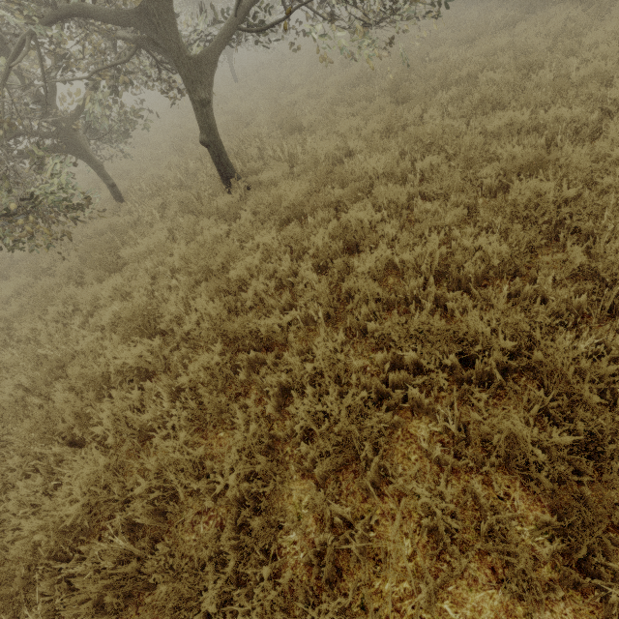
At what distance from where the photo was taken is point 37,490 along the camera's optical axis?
11.3 ft

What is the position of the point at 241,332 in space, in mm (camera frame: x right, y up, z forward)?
(-833, -278, 3783)

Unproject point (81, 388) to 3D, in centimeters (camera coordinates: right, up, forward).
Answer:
(-301, -104, 409)

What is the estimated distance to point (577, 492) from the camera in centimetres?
220

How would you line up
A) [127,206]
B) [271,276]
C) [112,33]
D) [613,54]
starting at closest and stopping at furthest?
[271,276]
[613,54]
[112,33]
[127,206]

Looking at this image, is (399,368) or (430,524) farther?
(399,368)

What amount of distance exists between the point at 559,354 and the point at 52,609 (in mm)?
4535

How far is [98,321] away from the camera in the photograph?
5371 mm

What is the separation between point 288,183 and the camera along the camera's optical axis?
6277 millimetres

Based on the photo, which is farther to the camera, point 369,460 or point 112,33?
point 112,33

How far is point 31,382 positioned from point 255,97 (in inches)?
617

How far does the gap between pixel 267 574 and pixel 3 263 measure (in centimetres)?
1071

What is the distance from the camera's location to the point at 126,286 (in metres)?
5.79

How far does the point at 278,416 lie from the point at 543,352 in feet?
8.07

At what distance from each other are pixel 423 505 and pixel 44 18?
9.10 meters

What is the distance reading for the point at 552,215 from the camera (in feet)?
12.5

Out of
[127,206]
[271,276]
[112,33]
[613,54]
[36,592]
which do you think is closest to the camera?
[36,592]

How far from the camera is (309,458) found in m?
2.82

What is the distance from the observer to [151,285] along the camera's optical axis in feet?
19.5

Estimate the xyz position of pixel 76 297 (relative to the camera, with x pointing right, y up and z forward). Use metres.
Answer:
(-4.55, 0.24, 6.05)

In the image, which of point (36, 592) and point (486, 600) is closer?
point (486, 600)

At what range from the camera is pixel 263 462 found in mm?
2723

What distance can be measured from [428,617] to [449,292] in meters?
3.06
